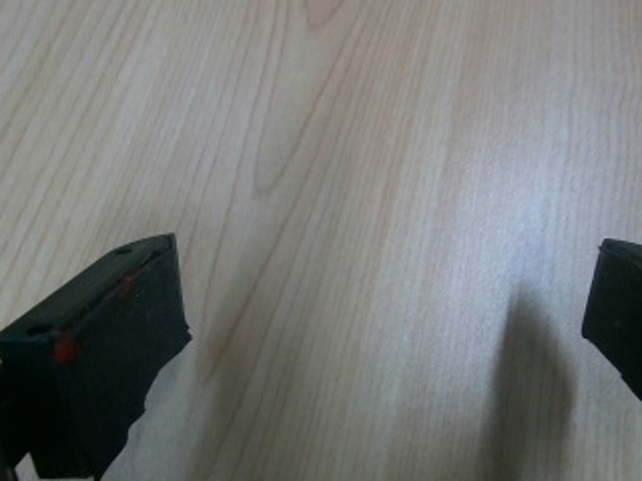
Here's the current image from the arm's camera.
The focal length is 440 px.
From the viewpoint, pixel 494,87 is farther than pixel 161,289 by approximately 1.8 inches.
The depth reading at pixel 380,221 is 4.6 inches.
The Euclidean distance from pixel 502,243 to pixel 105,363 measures 3.7 inches.
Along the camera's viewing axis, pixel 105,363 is 2.7 inches out.
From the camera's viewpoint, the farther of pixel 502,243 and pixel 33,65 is pixel 33,65.
